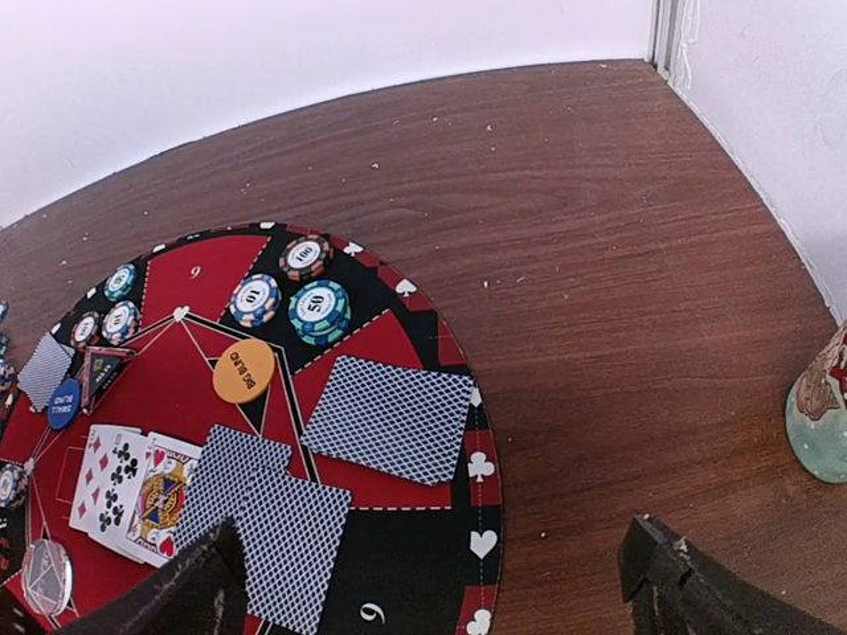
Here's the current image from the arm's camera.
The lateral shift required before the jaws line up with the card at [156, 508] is 6.9 inches to the left.
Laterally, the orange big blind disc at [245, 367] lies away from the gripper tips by 5.0 inches to the left.
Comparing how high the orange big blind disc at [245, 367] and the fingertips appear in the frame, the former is higher.
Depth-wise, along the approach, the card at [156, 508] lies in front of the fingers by 3.9 inches.
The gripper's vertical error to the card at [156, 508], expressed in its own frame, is 4.7 inches down.
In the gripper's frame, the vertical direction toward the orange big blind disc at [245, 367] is down.
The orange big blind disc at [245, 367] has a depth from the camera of 11.1 inches.
